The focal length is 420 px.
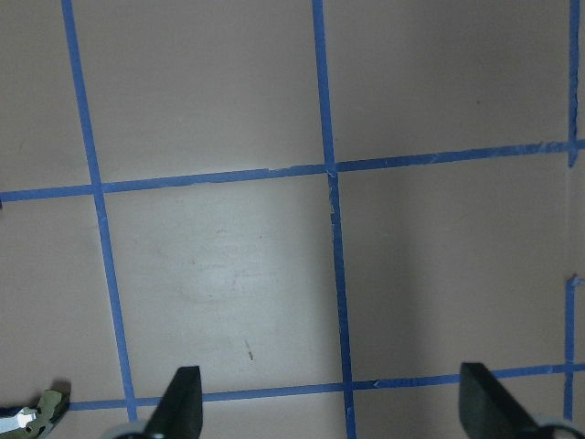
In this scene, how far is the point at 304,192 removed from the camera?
0.431m

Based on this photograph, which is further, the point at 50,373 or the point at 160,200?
the point at 50,373

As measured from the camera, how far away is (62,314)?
45.3 centimetres

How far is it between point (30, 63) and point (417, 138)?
0.386 m

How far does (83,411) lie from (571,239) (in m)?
0.557

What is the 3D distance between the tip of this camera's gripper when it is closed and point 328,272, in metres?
0.285

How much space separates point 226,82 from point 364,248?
0.216 m

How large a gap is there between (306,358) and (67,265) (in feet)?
0.893

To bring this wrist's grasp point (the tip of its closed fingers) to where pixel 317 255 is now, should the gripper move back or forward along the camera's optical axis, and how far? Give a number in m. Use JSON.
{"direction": "forward", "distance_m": 0.281}

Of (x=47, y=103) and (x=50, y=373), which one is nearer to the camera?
(x=47, y=103)

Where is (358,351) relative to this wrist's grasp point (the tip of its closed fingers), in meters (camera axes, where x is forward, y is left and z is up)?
(0.298, -0.056, -0.083)

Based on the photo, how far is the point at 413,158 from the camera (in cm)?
42.5

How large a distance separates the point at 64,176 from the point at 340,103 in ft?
0.943

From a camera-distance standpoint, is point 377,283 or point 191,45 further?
point 377,283

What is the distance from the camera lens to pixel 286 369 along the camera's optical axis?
462 mm

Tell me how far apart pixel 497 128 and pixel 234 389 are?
1.271 feet

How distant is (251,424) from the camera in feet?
1.551

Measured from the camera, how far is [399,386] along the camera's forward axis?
0.464 meters

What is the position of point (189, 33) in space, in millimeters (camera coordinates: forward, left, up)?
(407, 101, 180)

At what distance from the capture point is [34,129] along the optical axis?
42.2 cm

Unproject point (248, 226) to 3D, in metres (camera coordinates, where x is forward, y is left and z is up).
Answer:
(0.437, 0.048, -0.005)

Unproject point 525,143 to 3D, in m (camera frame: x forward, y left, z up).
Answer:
(0.422, -0.229, 0.078)

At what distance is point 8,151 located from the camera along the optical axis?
42.6 centimetres

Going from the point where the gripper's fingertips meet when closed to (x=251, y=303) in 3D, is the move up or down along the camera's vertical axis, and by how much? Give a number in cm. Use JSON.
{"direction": "down", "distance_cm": 3.0}

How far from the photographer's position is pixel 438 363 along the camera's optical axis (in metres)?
0.459
